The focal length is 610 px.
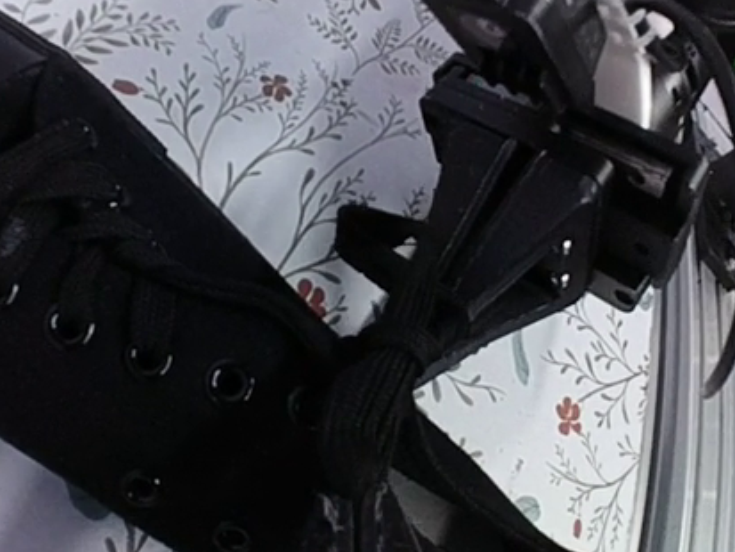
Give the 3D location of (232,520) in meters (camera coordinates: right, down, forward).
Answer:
(-0.027, 0.050, 0.115)

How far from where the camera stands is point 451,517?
136 mm

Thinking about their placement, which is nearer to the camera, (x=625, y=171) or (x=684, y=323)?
(x=625, y=171)

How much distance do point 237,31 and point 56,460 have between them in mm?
180

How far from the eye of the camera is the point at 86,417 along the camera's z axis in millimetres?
109

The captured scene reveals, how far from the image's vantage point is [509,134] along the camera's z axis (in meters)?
0.18

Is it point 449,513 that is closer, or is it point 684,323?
point 449,513

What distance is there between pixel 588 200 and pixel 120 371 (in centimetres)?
12.8

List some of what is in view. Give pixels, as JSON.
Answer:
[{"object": "lace", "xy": [365, 414]}]

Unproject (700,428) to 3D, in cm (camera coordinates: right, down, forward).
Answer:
(19.8, 9.5, 32.0)

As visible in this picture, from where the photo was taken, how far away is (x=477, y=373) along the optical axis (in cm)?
23.0

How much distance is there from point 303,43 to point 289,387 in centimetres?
17.5

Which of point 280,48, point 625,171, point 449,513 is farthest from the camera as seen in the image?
point 280,48

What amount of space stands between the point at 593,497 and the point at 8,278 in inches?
9.31

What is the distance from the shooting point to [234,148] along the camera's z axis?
20.3cm

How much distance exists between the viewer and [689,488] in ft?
0.95

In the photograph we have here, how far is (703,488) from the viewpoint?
0.30 meters

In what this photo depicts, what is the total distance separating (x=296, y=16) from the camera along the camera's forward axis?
0.825ft
